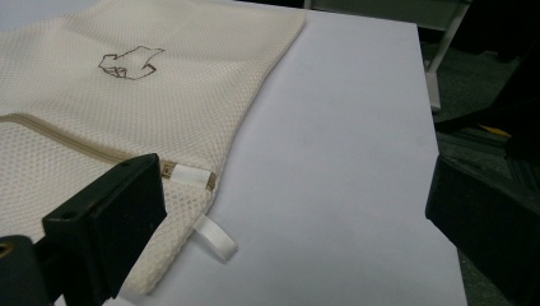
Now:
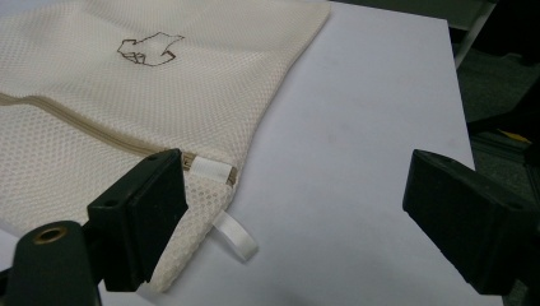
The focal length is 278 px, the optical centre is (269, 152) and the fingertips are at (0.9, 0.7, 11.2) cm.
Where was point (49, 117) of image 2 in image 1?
[32, 134]
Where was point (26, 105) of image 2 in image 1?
[8, 123]
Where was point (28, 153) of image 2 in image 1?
[12, 169]
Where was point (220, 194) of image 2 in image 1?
[200, 199]
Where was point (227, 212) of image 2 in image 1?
[207, 215]
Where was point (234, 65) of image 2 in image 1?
[213, 75]
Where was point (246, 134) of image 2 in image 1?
[224, 141]
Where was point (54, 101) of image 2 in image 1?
[36, 118]
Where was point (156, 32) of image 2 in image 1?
[136, 46]
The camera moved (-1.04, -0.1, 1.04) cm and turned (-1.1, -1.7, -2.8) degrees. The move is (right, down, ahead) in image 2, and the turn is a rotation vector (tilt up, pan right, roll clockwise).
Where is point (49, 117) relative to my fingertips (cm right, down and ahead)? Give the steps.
In image 1: (32, 134)
Lens distortion: small
Corrected for the turn = (32, 134) rotated by (1.1, 1.7, 2.8) degrees = (47, 118)
Parallax in x = 47 - 49 = -2 px, too small to triangulate
Estimated depth ≈ 18.6 cm
Right of the camera ≈ -14.9 cm
Down from the camera ≈ -2.4 cm
Offset = (right, down, depth) - fingertips = (-14.9, -2.4, 18.6) - (0.9, 0.7, 11.2) = (-15.8, -3.1, 7.4) cm
Between the fingers? no
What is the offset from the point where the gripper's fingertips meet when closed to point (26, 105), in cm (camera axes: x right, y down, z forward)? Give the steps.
In image 1: (8, 123)
Lens distortion: small
Corrected for the turn = (8, 123) rotated by (1.1, 1.7, 2.8) degrees = (24, 106)
Parallax in x = 24 - 26 = -2 px, too small to triangulate
Estimated depth ≈ 19.0 cm
Right of the camera ≈ -16.8 cm
Down from the camera ≈ -3.3 cm
Offset = (right, down, depth) - fingertips = (-16.8, -3.3, 19.0) - (0.9, 0.7, 11.2) = (-17.7, -4.0, 7.8) cm
Between the fingers? no
